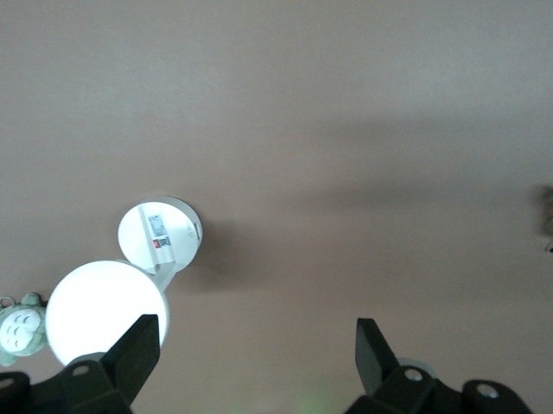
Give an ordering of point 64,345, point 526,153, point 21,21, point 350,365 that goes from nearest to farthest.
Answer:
point 64,345
point 21,21
point 526,153
point 350,365

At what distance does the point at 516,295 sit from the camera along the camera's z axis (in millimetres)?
584

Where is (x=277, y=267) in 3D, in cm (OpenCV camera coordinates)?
(-0.2, 9.5, 55.5)

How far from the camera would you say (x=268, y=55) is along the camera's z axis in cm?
46.0

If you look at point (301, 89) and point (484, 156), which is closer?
point (301, 89)

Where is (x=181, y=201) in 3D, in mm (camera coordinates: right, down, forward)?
(-150, -14, 517)

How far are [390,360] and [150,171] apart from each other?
1.522 feet

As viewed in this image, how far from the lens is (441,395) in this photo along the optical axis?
0.331 feet

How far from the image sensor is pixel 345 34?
455 millimetres

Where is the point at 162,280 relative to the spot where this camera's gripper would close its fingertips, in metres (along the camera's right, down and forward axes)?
(-0.142, 0.029, 0.272)

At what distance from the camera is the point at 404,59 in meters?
0.47

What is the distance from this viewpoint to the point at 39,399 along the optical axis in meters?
0.10

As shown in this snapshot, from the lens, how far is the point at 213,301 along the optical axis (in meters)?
0.57

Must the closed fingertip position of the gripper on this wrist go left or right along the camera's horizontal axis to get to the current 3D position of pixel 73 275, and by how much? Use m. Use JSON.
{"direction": "left", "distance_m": 0.192}

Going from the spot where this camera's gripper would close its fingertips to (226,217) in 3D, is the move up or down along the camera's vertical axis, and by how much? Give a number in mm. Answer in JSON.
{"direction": "up", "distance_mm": 51}

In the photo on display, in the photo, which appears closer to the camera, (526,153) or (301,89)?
(301,89)

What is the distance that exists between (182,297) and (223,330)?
93mm

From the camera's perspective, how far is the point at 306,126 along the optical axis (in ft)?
1.61

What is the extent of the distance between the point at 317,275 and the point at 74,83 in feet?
1.52

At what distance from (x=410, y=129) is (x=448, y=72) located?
0.301 feet

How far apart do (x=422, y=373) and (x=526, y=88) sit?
545mm

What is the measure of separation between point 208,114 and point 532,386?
77.6 centimetres

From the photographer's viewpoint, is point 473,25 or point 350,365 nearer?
point 473,25

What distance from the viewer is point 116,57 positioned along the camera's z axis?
0.46 m

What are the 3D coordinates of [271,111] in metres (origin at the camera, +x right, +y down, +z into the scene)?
(-0.011, -0.143, 0.483)

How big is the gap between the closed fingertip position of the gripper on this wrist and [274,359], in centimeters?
49.0

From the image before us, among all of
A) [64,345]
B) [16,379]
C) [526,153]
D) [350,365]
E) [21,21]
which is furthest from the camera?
[350,365]
